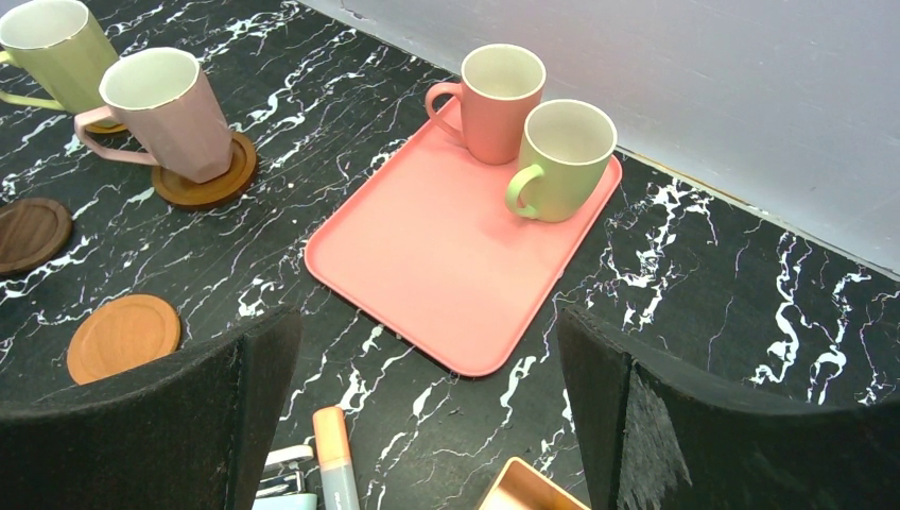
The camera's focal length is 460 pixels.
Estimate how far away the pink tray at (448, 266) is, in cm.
49.1
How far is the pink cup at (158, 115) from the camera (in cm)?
44.1
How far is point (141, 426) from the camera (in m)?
0.072
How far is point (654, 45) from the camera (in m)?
0.456
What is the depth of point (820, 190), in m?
0.463
